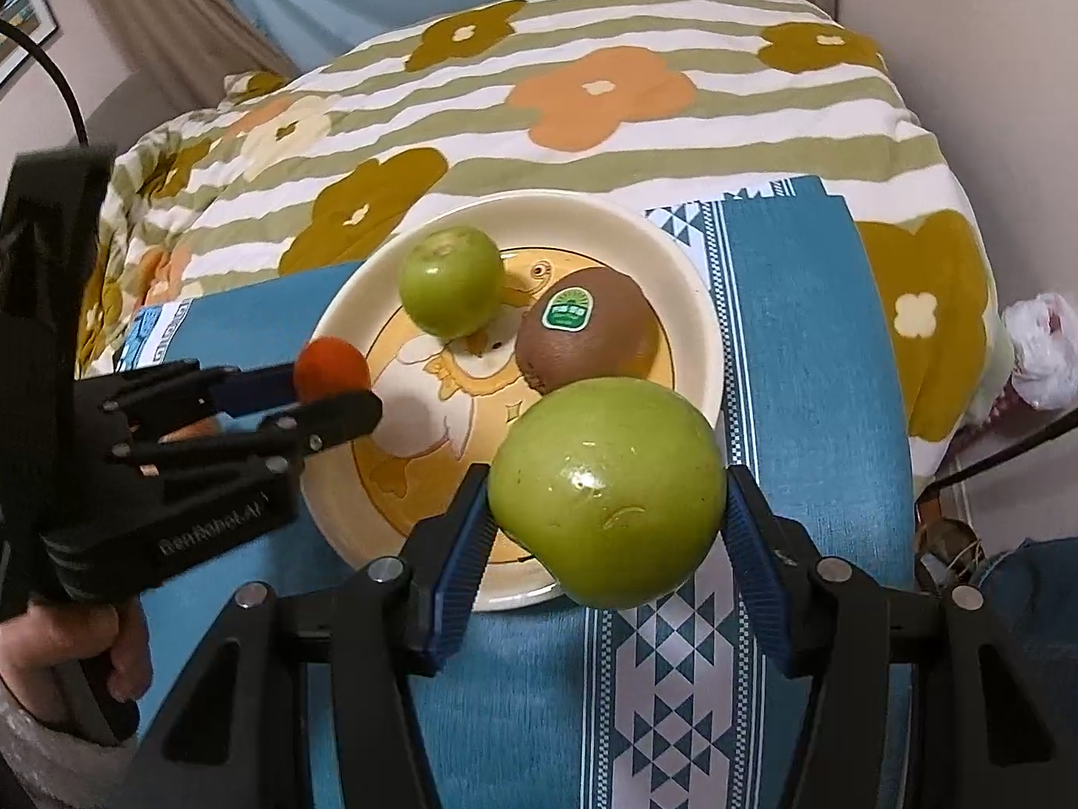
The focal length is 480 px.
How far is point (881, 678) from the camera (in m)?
0.05
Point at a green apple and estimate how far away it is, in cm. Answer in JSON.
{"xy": [606, 479], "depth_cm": 8.9}
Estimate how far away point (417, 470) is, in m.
0.20
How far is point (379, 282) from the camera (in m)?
0.24
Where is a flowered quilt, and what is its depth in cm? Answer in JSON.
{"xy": [650, 95], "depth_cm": 63.1}
